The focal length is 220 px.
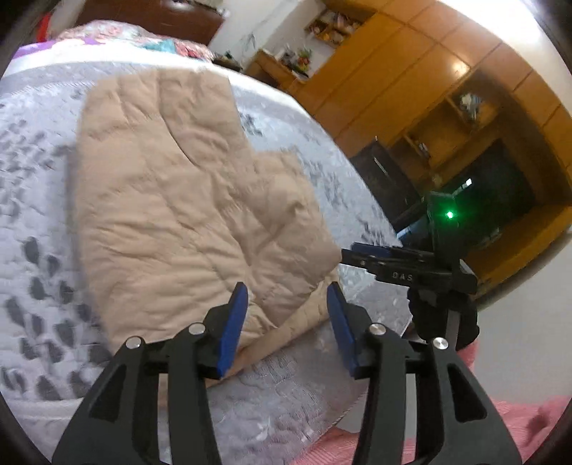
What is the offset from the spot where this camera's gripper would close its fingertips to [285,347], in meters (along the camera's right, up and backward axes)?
(-0.003, -0.079, -0.074)

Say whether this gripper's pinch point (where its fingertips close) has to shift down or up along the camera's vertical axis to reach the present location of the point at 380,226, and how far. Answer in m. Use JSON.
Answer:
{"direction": "up", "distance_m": 0.062}

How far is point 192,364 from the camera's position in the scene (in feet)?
0.186

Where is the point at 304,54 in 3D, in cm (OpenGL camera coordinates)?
(23.0, 250.0, -227.7)

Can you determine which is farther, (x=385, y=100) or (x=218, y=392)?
(x=385, y=100)

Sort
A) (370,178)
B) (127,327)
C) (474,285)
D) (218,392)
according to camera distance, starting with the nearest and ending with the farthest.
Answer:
1. (127,327)
2. (218,392)
3. (474,285)
4. (370,178)

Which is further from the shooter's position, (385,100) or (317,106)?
(317,106)

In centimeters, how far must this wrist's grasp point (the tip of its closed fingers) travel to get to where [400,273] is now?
13.2

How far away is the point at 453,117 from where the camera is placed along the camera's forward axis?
1.192m

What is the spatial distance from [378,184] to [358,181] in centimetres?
56.1

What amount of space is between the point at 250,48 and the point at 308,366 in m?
3.176

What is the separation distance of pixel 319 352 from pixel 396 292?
0.908ft

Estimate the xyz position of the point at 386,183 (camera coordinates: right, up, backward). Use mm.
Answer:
(548, 289, -1112)

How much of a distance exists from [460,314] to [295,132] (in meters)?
0.562

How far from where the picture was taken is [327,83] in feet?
5.406

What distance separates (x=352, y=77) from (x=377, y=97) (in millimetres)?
326

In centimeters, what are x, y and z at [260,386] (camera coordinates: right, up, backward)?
(-2.5, -13.6, -16.4)

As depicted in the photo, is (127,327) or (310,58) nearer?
(127,327)

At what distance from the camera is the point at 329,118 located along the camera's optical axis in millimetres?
1699

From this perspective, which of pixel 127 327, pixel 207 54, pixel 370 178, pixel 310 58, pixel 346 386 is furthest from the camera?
pixel 310 58

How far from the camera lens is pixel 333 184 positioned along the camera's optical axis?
20.16 inches

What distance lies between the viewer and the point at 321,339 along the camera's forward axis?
0.239 metres

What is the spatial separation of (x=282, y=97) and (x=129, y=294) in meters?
0.855

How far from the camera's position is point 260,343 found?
178 millimetres

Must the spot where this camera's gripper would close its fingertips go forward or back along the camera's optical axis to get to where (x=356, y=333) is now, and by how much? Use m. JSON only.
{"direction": "back", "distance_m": 0.055}

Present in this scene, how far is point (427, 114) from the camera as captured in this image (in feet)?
3.988

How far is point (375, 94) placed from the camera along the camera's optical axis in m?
1.397
